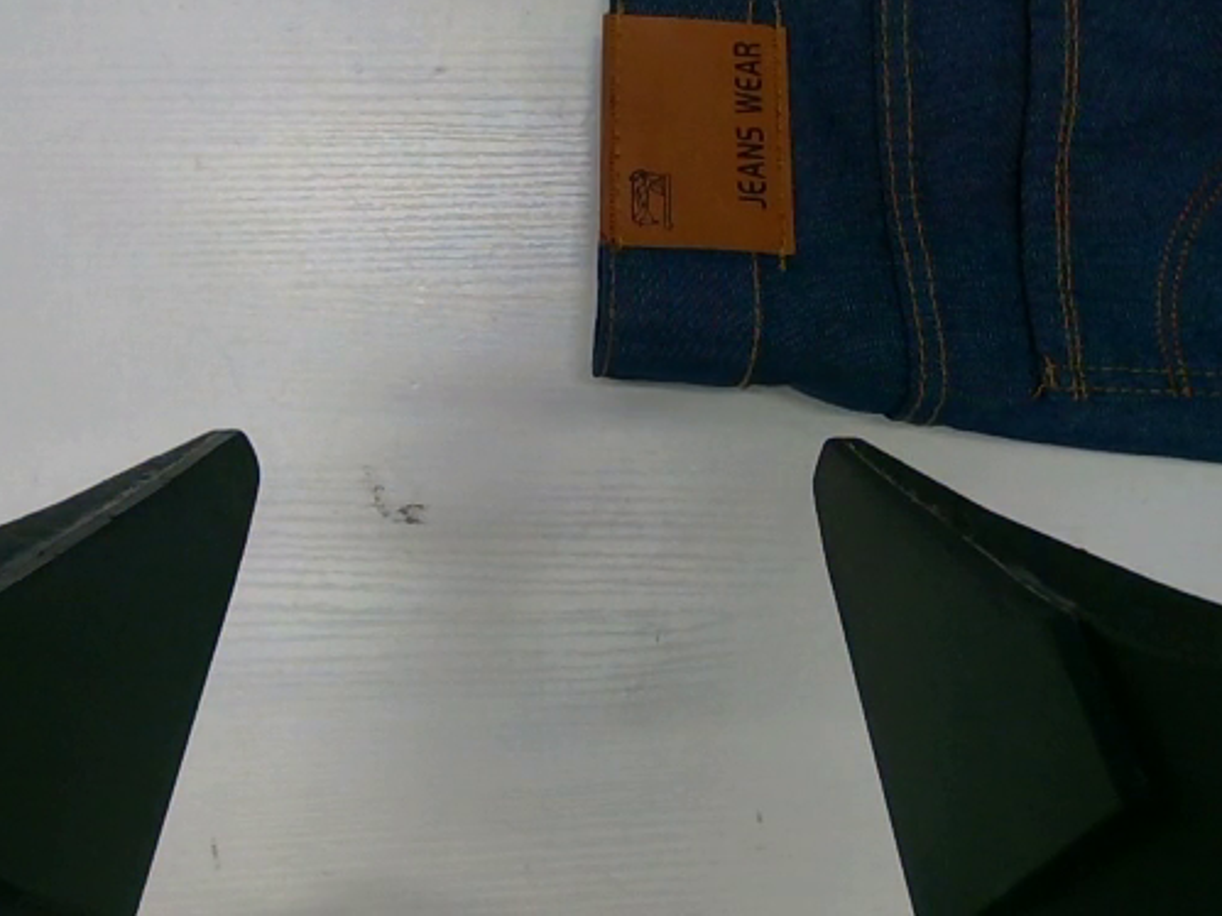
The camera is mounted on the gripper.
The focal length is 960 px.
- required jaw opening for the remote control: not in this picture
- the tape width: can't see any tape
